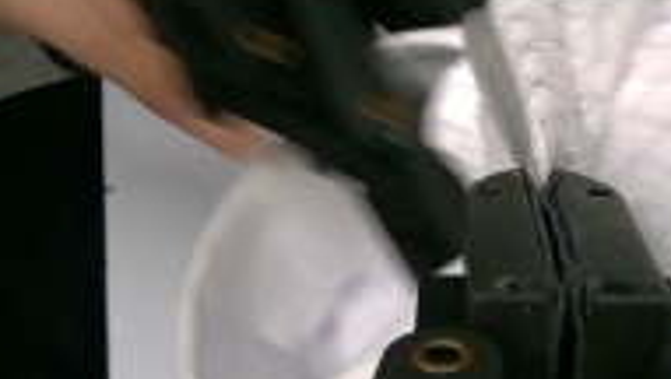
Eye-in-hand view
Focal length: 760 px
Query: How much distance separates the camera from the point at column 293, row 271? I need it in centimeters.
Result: Maybe 18.6 centimeters.
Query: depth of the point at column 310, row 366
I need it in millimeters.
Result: Around 188 millimeters.
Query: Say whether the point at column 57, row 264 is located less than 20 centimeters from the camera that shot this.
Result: no
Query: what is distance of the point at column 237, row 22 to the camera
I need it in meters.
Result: The point at column 237, row 22 sits about 0.129 meters away.
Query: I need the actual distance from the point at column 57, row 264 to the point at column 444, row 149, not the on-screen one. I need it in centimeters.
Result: The distance is about 30.7 centimeters.
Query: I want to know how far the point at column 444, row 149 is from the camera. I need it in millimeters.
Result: It's about 137 millimeters away.
